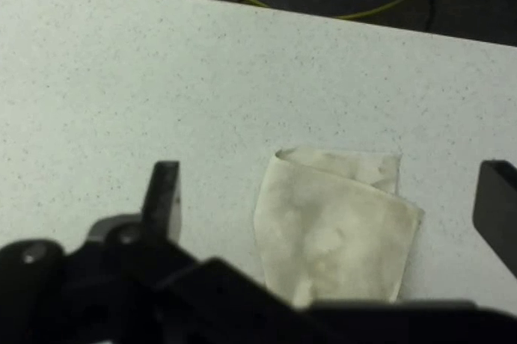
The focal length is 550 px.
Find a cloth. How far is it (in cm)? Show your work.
Pixel: (334, 222)
Edge pixels: (254, 222), (414, 238)
Apparent span = sqrt((414 - 254)^2 + (238 - 222)^2) = 161 px
True span ≈ 14.4 cm
Depth = focal length * true span / apparent span = 550 * 14.4 / 161 = 49.2 cm
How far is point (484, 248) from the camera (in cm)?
51.1
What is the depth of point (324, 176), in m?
0.499
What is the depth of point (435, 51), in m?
0.501
